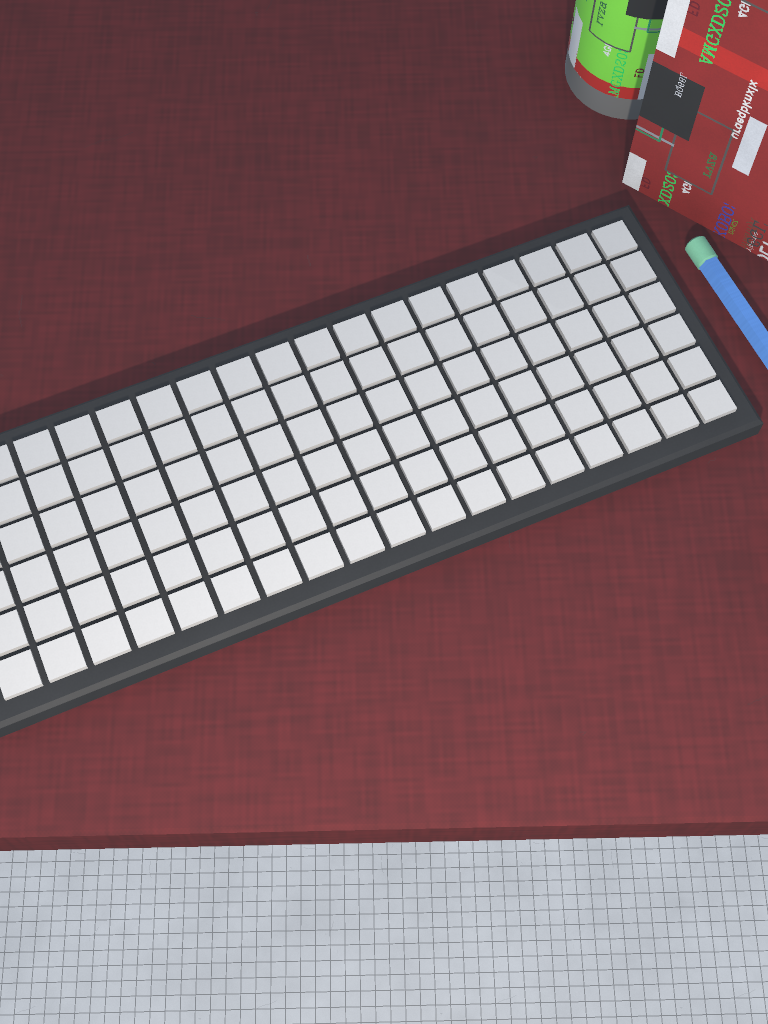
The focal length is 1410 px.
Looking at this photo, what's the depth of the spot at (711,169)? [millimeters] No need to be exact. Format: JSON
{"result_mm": 653}
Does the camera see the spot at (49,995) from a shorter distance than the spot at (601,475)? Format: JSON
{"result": false}
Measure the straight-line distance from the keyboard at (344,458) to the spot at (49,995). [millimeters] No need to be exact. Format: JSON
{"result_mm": 745}
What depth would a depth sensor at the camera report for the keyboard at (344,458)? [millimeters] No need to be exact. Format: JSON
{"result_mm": 619}
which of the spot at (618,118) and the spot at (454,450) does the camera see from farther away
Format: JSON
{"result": "spot at (618,118)"}
